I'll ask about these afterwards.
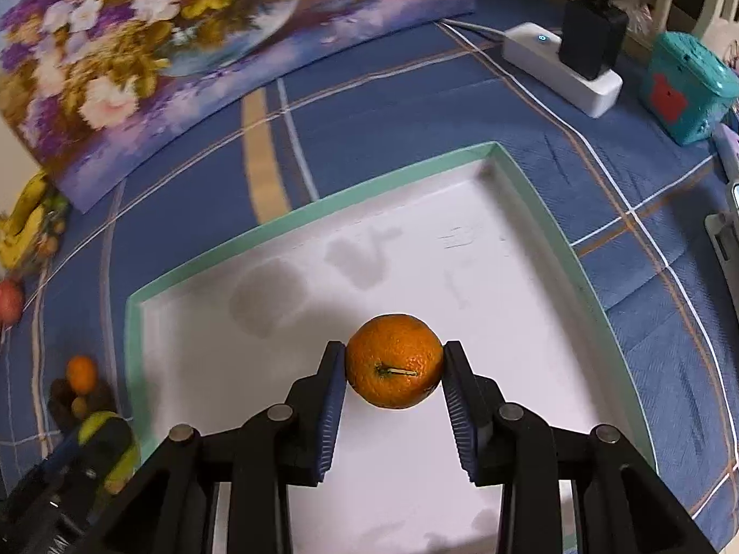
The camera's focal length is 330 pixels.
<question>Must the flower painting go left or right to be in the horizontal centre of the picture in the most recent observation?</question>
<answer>right</answer>
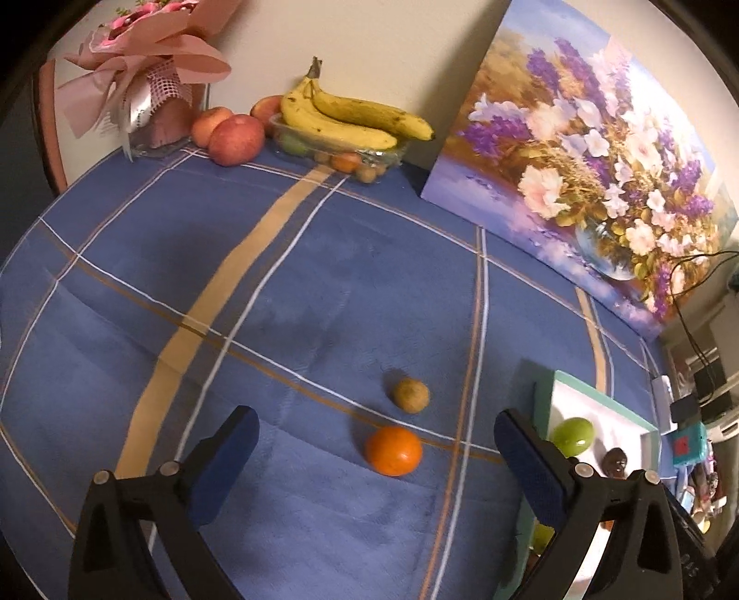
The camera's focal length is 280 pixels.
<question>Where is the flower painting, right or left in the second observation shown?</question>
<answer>right</answer>
